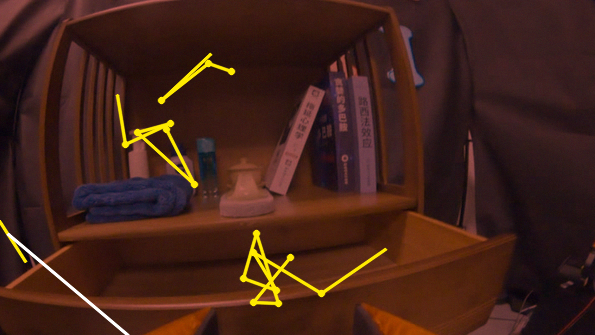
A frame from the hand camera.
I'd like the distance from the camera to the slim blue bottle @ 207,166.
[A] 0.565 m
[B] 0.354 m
A
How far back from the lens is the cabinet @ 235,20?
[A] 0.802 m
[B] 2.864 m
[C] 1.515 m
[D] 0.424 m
D
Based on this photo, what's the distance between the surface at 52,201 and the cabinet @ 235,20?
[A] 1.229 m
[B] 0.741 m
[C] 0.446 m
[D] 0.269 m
C
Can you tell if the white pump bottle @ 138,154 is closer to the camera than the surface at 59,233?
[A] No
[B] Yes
A
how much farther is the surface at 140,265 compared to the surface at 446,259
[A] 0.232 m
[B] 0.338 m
A
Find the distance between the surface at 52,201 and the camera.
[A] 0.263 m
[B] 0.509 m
A
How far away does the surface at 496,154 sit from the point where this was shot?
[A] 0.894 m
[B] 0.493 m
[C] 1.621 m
A
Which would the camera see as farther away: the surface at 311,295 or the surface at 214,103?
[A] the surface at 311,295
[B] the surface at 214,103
B
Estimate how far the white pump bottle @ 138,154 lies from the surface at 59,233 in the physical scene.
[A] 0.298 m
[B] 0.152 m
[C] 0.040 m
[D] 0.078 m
A
